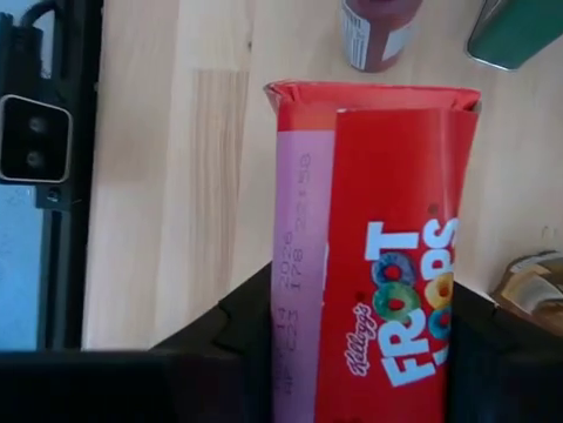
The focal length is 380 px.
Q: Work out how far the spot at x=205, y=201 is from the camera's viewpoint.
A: 23.6 centimetres
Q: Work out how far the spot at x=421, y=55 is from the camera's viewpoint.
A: 20.9 centimetres
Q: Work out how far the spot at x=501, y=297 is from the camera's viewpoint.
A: 19.1 centimetres
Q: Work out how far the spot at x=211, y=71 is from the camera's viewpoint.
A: 23.1 centimetres
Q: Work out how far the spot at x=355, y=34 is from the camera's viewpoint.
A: 16.9 centimetres
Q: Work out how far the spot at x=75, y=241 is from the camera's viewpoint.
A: 25.2 centimetres
